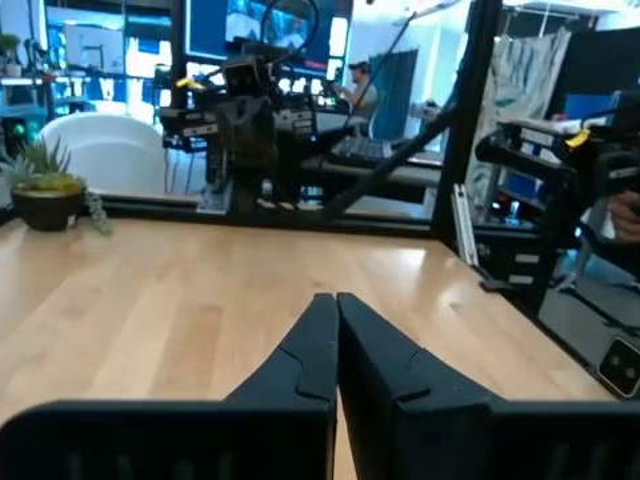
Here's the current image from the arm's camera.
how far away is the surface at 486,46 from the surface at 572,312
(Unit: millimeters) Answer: about 2764 mm
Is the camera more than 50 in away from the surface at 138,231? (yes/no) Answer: no
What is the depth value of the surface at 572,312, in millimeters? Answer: about 2972 mm
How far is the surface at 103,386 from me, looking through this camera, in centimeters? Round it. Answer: about 34 cm
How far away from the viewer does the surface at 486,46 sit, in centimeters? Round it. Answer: about 74 cm
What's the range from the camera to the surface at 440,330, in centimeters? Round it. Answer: about 50 cm
